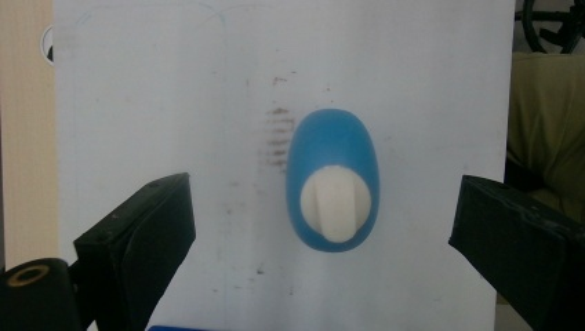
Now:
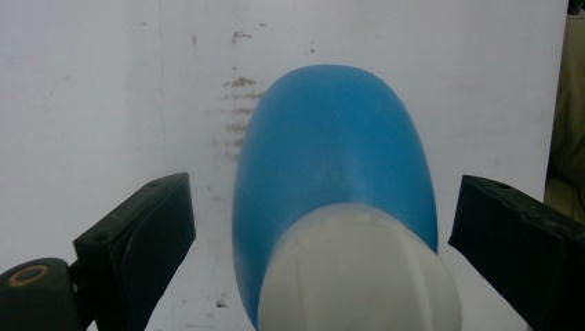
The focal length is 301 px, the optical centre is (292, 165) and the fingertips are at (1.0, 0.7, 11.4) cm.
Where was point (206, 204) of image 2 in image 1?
[252, 196]
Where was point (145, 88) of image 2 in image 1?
[213, 115]
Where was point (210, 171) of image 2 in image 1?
[256, 173]
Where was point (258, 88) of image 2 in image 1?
[290, 115]
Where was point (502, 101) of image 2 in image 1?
[466, 123]
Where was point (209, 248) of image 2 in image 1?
[252, 229]
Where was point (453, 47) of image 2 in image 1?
[427, 86]
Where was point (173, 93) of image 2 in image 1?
[231, 118]
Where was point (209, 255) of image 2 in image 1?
[252, 234]
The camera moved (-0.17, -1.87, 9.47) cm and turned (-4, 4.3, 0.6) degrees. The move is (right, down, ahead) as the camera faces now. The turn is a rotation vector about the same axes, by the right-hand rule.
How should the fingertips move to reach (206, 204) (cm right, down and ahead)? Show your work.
Same point in image 1: (252, 196)
Lens distortion: small
With the camera's turn undone = (252, 196) rotated by (4, -4.3, -0.6) degrees = (229, 176)
Disparity in y = 176 - 204 = -28 px
Pixels from centre = 176 - 165 = 11 px
Depth = (focal length × move down - pixels from centre × move ahead) / disparity = (301 × (-1.87) - 11 × 9.47) / (-28) = (-562.87 - 104.17) / (-28) = -667.04 / (-28) = 23.8 cm
Right of the camera = (x - centre x) × depth / focal length = (206 - 292) × 23.8 / 301 = -6.8 cm
Down from the camera = (y - centre y) × depth / focal length = (204 - 165) × 23.8 / 301 = 3.1 cm
From the fingertips = (right, down, depth) - fingertips = (-6.8, 3.1, 23.8) - (1.0, 0.7, 11.4) = (-7.8, 2.4, 12.4) cm
Between the fingers? no
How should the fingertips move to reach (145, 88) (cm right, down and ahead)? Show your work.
Same point in image 1: (213, 115)
Lens distortion: small
With the camera's turn undone = (213, 115) rotated by (4, -4.3, -0.6) degrees = (186, 93)
Disparity in x = 186 - 145 = 41 px
Pixels from centre = 186 - 292 = -106 px
Depth = (focal length × move right - pixels from centre × move ahead) / disparity = (301 × (-0.17) - (-106) × 9.47) / 41 = (-51.17 - (-1003.82)) / 41 = 952.65 / 41 = 23.2 cm
Right of the camera = (x - centre x) × depth / focal length = (145 - 292) × 23.2 / 301 = -11.3 cm
Down from the camera = (y - centre y) × depth / focal length = (88 - 165) × 23.2 / 301 = -5.9 cm
From the fingertips = (right, down, depth) - fingertips = (-11.3, -5.9, 23.2) - (1.0, 0.7, 11.4) = (-12.3, -6.6, 11.8) cm
Between the fingers? no
